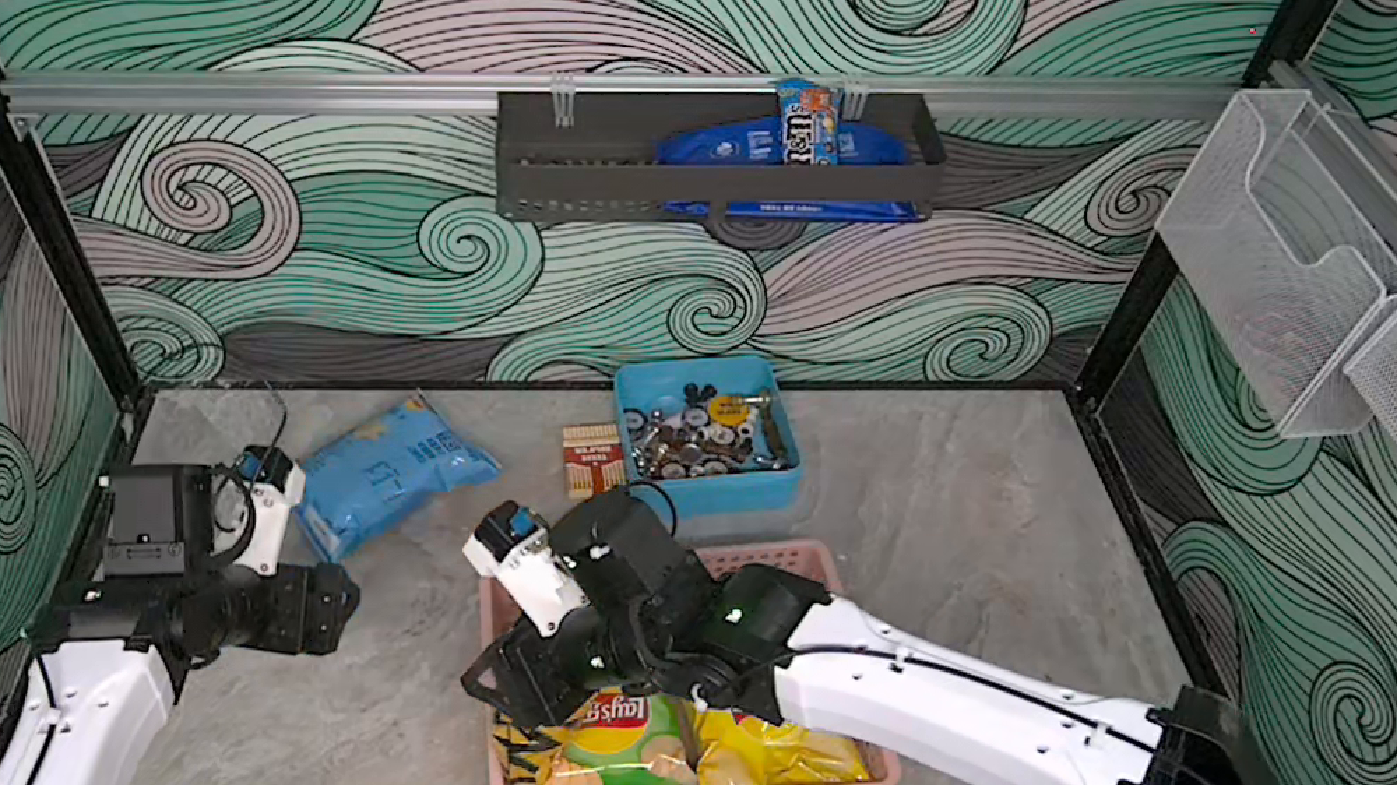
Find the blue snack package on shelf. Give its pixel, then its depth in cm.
(806, 130), 91.5 cm
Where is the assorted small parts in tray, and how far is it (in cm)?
(710, 436), 117.4 cm
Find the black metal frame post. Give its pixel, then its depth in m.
(13, 159), 1.003 m
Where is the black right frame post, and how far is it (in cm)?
(1132, 294), 116.1 cm
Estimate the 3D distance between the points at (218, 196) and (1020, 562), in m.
0.939
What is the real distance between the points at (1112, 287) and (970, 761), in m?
0.867
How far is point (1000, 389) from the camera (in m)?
1.246
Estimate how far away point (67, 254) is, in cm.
109.6
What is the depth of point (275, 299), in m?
1.166
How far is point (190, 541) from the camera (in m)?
0.649
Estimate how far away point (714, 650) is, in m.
0.565
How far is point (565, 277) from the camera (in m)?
1.160
